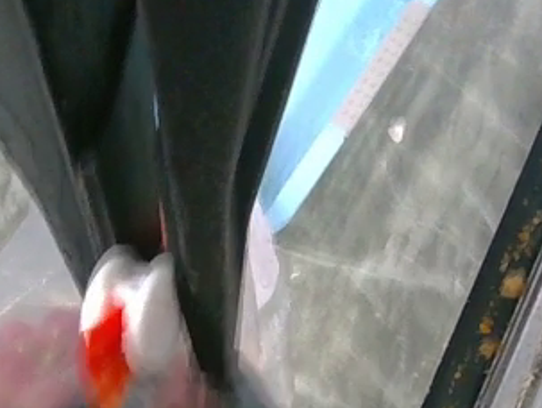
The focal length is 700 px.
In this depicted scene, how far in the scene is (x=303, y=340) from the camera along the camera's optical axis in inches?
14.68

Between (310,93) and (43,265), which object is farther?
(310,93)

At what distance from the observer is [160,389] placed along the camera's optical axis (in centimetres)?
10.3

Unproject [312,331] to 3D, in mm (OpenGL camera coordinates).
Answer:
(22, -69, -374)

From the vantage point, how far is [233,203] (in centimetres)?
9.5

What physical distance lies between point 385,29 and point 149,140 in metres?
0.36

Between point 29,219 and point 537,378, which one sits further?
point 29,219

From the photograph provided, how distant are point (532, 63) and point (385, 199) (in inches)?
4.81

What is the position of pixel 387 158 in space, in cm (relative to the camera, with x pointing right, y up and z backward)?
(6.5, 2.5, -41.0)

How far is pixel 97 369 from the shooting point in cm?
9.6

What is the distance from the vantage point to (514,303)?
0.40 m

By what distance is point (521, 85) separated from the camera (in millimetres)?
427

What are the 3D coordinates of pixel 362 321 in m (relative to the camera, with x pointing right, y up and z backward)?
(0.048, -0.063, -0.376)

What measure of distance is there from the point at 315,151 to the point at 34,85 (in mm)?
244

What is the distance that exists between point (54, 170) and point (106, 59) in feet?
0.05

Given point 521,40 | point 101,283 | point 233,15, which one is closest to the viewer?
point 233,15

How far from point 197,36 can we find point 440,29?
38.9 centimetres

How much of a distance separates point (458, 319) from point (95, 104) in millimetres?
325

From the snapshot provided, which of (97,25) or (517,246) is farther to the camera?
(517,246)

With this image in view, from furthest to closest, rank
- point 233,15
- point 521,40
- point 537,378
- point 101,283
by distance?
point 521,40 → point 537,378 → point 101,283 → point 233,15

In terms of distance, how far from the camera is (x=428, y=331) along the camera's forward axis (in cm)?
37.4

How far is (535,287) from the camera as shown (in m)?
0.39

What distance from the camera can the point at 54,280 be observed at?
1.259 feet
